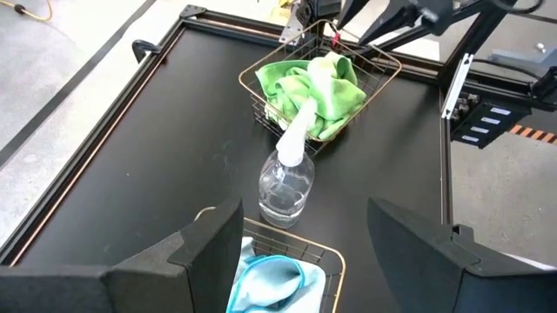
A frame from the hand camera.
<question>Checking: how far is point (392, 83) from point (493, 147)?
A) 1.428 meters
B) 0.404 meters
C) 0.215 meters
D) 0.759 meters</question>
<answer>A</answer>
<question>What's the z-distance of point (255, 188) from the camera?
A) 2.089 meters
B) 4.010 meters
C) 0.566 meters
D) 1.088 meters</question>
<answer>C</answer>
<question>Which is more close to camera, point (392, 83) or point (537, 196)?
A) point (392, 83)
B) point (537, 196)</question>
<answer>A</answer>
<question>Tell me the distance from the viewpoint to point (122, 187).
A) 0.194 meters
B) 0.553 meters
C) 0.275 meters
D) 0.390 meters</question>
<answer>B</answer>
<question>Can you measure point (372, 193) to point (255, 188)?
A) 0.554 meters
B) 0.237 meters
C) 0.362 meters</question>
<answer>B</answer>
